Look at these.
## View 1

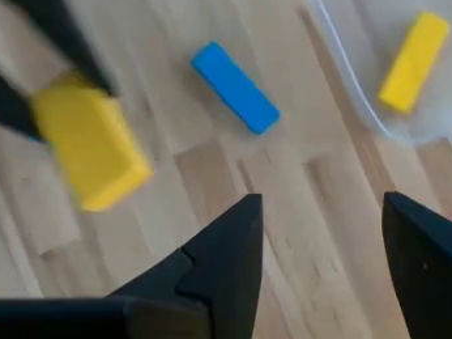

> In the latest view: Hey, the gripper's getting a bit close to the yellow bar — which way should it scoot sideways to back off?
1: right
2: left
2
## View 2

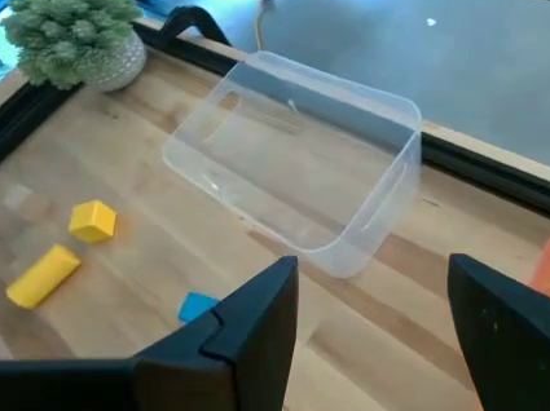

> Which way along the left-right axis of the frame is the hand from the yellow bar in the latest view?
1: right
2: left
1
